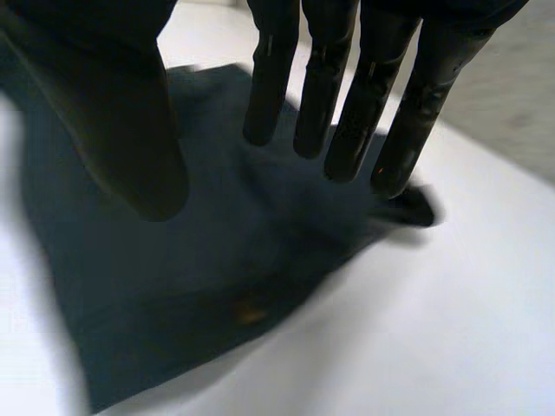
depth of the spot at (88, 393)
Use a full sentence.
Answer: From the lens, the spot at (88, 393) is about 7.1 inches away.
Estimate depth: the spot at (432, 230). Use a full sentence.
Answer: Seen from the camera, the spot at (432, 230) lies at a depth of 14.8 inches.
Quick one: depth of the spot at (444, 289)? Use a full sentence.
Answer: Measured from the camera, the spot at (444, 289) is 12.2 inches away.
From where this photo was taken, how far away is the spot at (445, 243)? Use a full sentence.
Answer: The camera depth at the spot at (445, 243) is 14.3 inches.
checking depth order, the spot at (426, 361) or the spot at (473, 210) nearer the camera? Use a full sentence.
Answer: Of the spot at (426, 361) and the spot at (473, 210), the one in front from the camera's view is the spot at (426, 361).
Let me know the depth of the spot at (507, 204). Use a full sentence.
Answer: Seen from the camera, the spot at (507, 204) lies at a depth of 19.5 inches.
